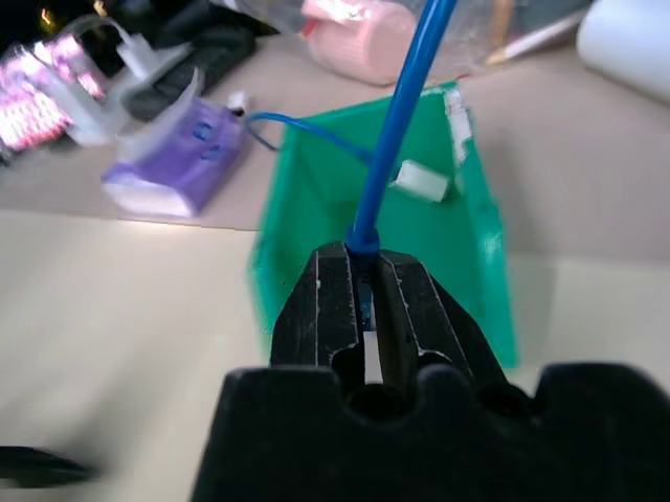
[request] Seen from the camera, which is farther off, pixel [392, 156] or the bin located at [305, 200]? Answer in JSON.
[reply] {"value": "bin located at [305, 200]"}
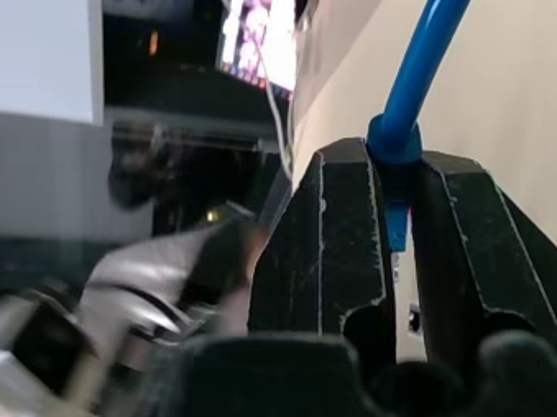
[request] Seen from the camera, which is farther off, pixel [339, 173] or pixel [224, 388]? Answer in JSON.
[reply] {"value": "pixel [339, 173]"}
